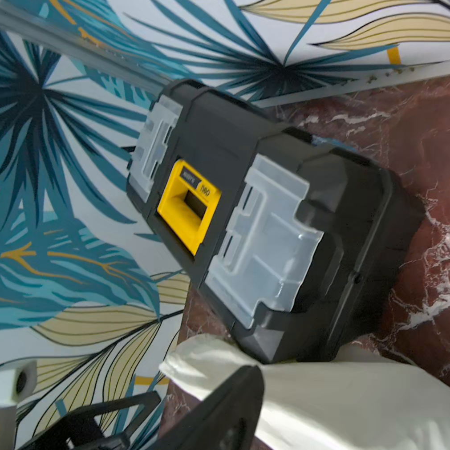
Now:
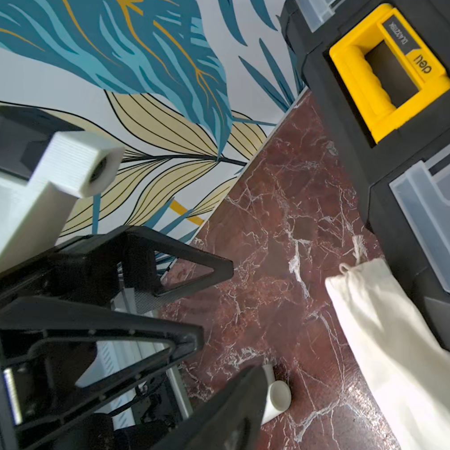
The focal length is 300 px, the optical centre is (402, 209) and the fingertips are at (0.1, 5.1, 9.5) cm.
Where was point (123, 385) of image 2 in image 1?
out of view
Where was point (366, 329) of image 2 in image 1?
[194, 383]
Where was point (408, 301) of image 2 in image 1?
[230, 349]
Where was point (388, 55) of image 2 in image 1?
[191, 193]
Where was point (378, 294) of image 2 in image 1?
[194, 358]
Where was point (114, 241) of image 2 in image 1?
[55, 427]
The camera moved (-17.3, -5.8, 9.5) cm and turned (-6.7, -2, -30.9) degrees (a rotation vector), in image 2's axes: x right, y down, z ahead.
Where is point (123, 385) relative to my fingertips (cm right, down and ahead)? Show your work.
Same point in image 1: out of view, so can't triangulate
Depth ≈ 16.3 cm
Right of the camera ≈ -15.2 cm
Down from the camera ≈ 8.9 cm
From the fingertips = (right, down, depth) - fingertips = (-15.2, 8.9, 16.3) - (0.1, 5.1, 9.5) = (-15.3, 3.8, 6.8) cm
Would the fingertips close on that exact spot? no
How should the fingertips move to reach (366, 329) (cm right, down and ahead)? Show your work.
Same point in image 1: (194, 383)
Lens distortion: small
Without the rotation = (194, 383) rotated by (6.7, 2, 30.9) degrees = (169, 219)
Shift in x = 169 - 366 = -197 px
Pixels from centre = 169 - 402 = -233 px
Depth = (focal length · move right - pixels from centre · move ahead) / shift = (300 · (-17.3) - (-233) · 9.5) / (-197) = (-5190 - (-2213.5)) / (-197) = -2976.5 / (-197) = 15.1 cm
Right of the camera ≈ -1.8 cm
Down from the camera ≈ 5.6 cm
From the fingertips = (right, down, depth) - fingertips = (-1.8, 5.6, 15.1) - (0.1, 5.1, 9.5) = (-1.9, 0.5, 5.6) cm
Would the fingertips close on that exact spot? no
